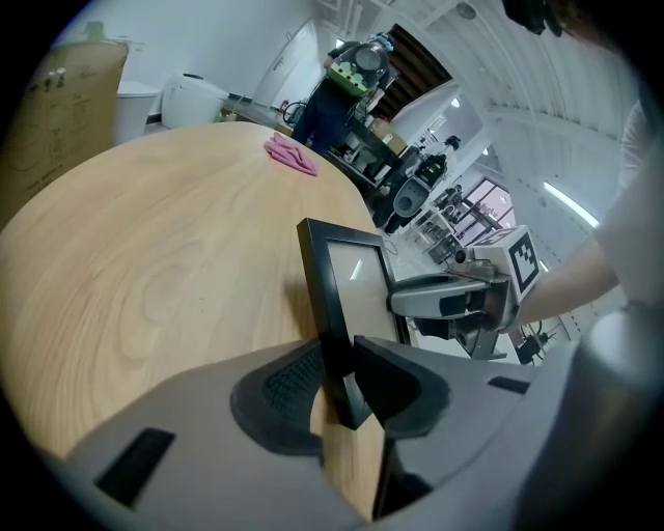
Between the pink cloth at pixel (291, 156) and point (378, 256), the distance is 34.8 centimetres.
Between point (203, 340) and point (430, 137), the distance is 523.2 centimetres.
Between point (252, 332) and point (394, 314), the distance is 13.4 centimetres.
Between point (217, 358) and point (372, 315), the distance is 12.1 centimetres.
